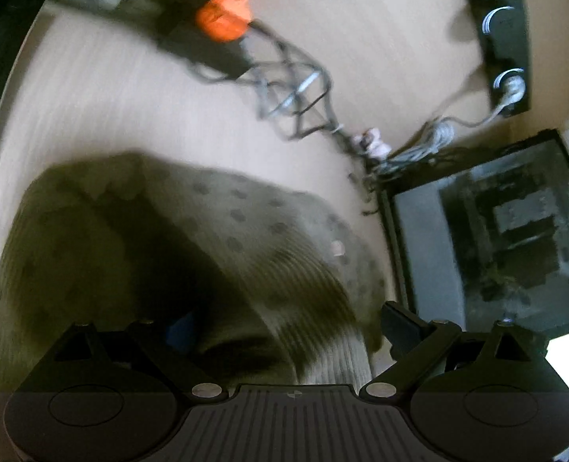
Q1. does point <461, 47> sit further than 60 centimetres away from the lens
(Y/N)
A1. N

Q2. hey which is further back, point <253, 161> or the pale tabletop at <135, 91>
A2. Point <253, 161>

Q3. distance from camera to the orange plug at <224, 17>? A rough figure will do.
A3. 22 centimetres

